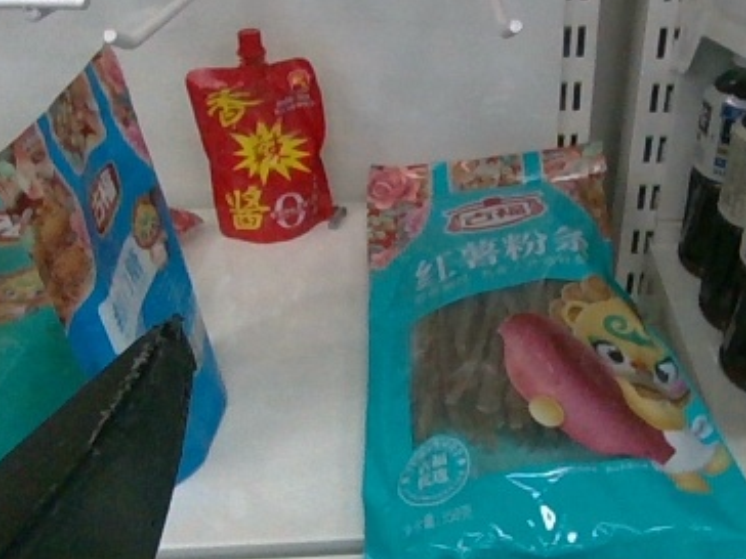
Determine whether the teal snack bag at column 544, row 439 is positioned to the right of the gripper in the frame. Yep.
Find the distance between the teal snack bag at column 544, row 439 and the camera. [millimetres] 435
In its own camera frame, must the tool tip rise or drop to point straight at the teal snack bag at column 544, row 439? down
